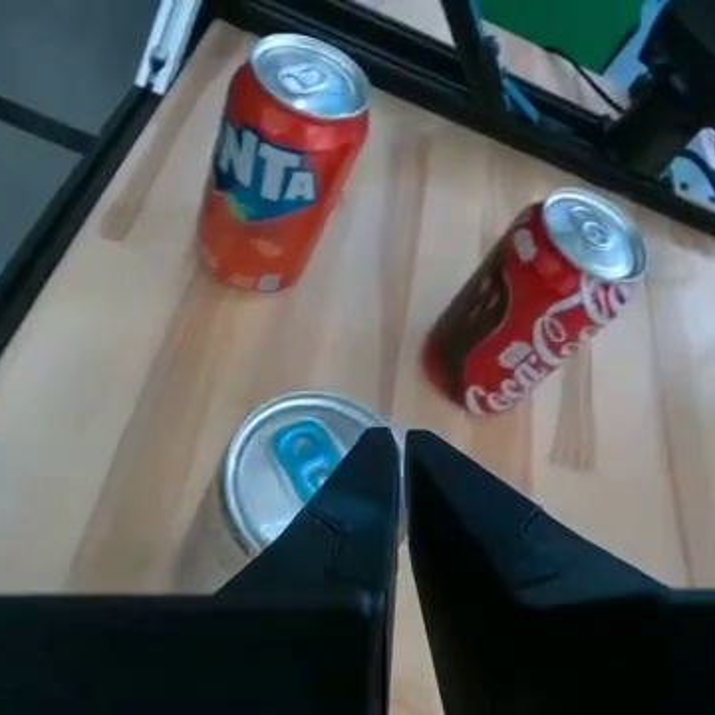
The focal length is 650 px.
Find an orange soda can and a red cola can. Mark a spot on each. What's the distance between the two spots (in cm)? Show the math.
Orange soda can: pixel (279, 159), depth ≈ 27.8 cm
Red cola can: pixel (545, 298), depth ≈ 28.5 cm
Gap in the image plane ≈ 13.1 cm
Depth gap = 28.5 − 27.8 = 0.7 cm
Straight-line distance = √(gap in the image plane² + depth gap²) = √(13.1² + 0.7²) = 13.1 cm
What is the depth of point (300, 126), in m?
0.268
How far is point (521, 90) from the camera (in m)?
0.551
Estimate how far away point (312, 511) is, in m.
0.075
